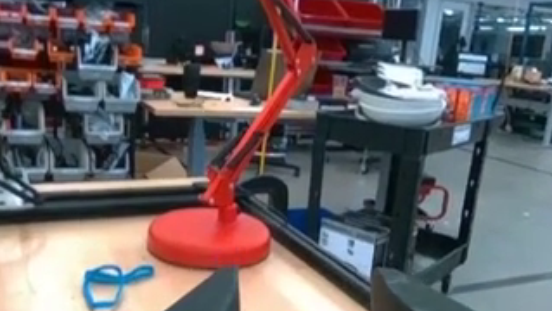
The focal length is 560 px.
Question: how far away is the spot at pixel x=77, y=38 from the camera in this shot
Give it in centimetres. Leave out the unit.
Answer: 217

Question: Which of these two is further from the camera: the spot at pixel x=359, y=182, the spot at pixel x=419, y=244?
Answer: spot at pixel x=359, y=182

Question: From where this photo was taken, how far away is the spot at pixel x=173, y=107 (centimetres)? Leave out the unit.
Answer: 238

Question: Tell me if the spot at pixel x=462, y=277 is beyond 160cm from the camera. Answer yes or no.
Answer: Yes

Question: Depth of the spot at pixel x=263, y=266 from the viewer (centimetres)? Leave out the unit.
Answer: 62

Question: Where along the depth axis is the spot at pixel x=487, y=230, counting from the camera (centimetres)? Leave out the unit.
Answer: 351

